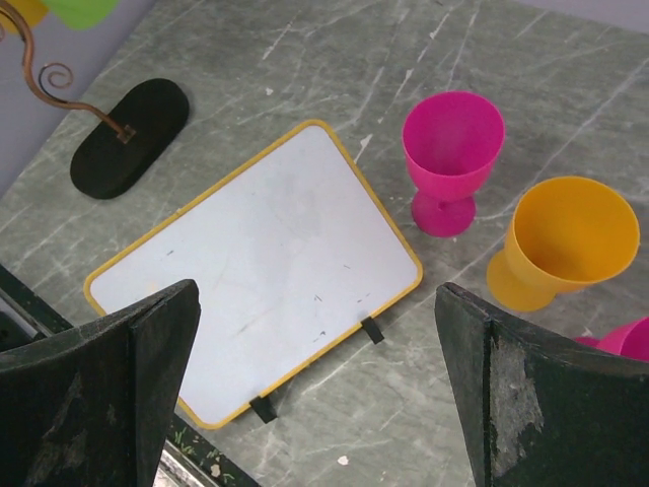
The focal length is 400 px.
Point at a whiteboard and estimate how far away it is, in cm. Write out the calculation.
Position in the image: (294, 254)
Edge pixels: (198, 197), (313, 360)
Apparent span = √((313 − 198)² + (360 − 197)²) = 199 px
Physical span ≈ 20.9 cm
Depth = focal length × physical span / apparent span = 400 × 20.9 / 199 = 42.0 cm
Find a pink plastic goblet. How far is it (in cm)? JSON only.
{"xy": [453, 131], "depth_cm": 37.5}
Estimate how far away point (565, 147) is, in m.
0.476
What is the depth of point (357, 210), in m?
0.417
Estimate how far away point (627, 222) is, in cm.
28.6
